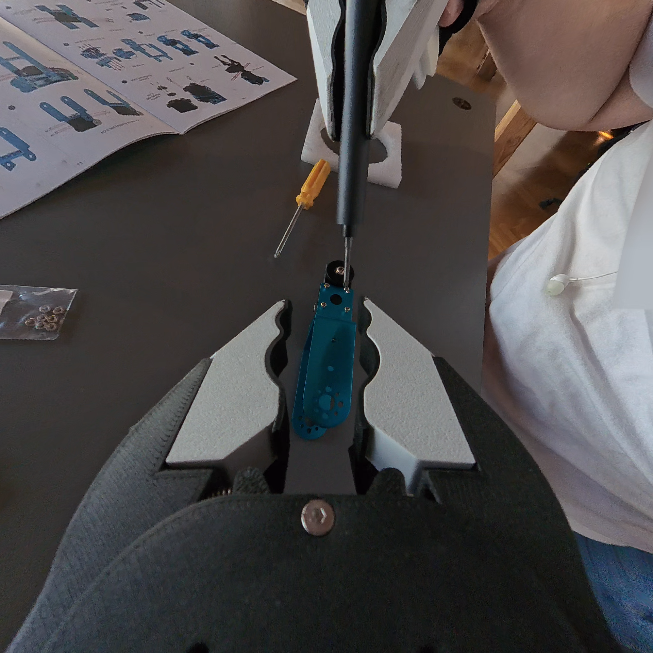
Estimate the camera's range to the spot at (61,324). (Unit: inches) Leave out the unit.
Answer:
7
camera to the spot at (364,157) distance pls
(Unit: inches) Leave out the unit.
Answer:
6
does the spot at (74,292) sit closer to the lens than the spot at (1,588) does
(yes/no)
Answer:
no
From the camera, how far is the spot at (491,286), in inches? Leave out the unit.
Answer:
12
